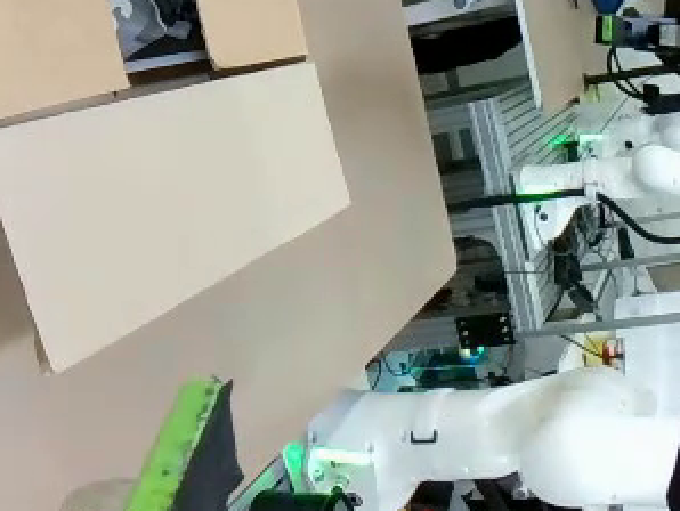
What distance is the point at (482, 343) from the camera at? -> 2093 mm
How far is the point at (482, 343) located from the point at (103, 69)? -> 1765 mm
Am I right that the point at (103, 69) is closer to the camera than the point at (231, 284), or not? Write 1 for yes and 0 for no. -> 1
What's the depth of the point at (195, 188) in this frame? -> 512 mm
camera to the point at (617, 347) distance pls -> 2144 mm
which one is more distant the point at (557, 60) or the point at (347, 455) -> the point at (557, 60)
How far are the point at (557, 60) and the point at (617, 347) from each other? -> 792 mm
